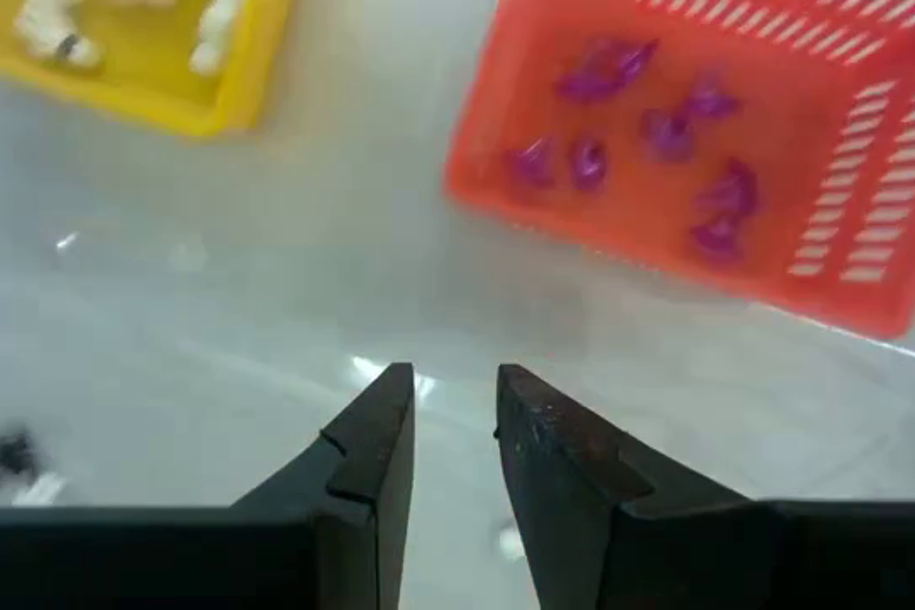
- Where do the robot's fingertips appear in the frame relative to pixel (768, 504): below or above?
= above
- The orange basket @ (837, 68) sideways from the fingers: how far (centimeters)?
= right: 15.2
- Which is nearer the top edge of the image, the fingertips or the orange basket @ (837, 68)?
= the orange basket @ (837, 68)
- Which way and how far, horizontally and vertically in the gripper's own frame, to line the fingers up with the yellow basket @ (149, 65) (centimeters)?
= left: 12.4, up: 6.9
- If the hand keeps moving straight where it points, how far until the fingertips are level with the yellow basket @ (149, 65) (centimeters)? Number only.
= 15.8
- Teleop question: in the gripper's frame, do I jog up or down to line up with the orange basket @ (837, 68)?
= up
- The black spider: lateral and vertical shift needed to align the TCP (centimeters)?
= left: 19.9, down: 9.5
